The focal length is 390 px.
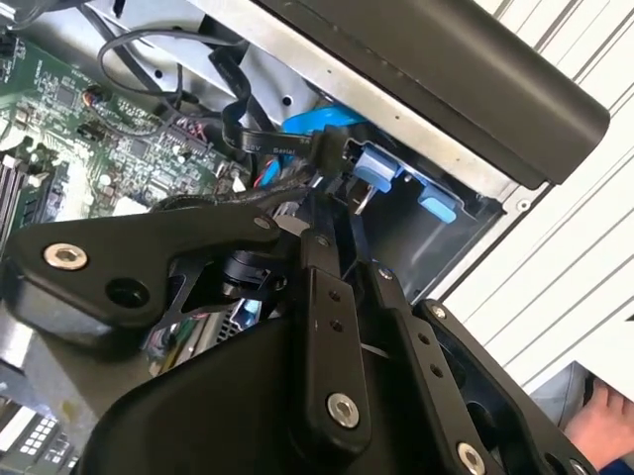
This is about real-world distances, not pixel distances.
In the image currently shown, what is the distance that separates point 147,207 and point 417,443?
0.984 feet

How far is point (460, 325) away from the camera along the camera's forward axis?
0.116 m

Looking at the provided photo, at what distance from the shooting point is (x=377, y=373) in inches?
3.48

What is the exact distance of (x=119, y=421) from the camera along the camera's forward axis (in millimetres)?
55

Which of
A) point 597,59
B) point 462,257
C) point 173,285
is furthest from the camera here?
point 597,59

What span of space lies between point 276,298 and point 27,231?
2.42 inches

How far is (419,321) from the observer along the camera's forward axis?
102 millimetres

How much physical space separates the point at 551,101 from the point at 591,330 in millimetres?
356

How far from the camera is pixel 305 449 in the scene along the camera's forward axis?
0.062m

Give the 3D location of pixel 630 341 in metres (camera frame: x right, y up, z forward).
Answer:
(0.419, -0.141, 0.517)

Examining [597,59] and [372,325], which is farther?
[597,59]

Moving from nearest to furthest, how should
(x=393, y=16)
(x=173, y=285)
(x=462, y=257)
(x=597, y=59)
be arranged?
(x=173, y=285) < (x=393, y=16) < (x=462, y=257) < (x=597, y=59)

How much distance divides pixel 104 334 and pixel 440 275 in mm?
145

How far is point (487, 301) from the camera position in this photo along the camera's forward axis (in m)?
0.380

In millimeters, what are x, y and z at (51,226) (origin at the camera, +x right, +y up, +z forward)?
(-50, 2, 73)

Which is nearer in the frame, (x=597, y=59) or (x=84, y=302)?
(x=84, y=302)

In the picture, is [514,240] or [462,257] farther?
[514,240]

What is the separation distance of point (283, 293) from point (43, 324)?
0.058 m

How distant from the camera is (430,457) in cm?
6.7

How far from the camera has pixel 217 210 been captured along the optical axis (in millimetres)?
106

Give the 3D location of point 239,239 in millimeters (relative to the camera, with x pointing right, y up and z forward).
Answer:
(-19, -1, 100)

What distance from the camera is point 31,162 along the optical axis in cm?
30.1
